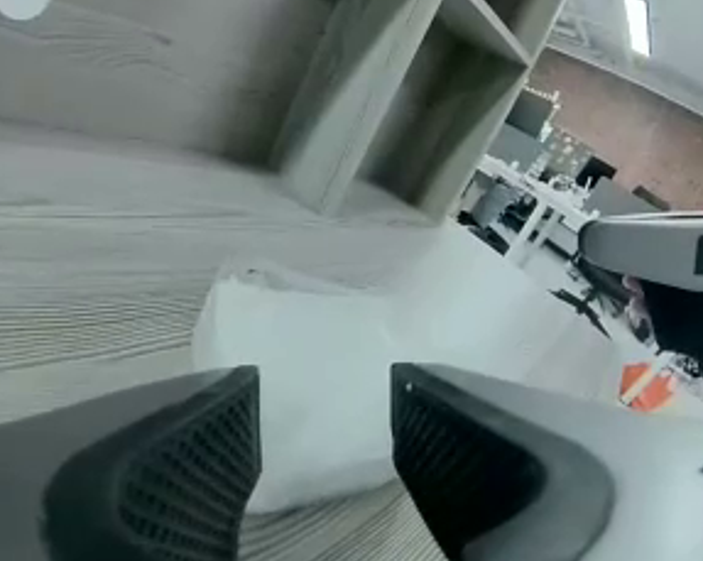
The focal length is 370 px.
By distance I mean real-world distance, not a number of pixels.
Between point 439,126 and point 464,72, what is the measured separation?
0.094 metres

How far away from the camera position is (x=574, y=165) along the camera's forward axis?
2.327 m

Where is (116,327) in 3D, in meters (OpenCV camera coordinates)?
(-0.114, 0.027, 0.165)

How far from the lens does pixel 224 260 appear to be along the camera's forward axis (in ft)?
0.811

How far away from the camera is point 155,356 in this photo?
167mm

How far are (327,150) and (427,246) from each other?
0.180 metres

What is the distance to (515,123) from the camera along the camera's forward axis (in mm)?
2314

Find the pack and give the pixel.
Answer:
(307,363)

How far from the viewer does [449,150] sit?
0.542m

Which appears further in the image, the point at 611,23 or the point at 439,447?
the point at 611,23

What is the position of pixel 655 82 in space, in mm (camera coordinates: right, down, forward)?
(3934, -2267, 3522)

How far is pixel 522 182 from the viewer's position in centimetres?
226.8

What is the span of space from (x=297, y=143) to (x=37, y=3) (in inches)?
11.44

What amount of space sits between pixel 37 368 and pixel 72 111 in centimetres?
25.1

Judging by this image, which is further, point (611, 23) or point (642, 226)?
point (611, 23)

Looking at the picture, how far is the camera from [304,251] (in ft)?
1.020

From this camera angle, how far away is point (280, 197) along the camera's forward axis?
37.0cm

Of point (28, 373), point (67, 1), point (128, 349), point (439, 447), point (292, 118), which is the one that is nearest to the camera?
point (439, 447)
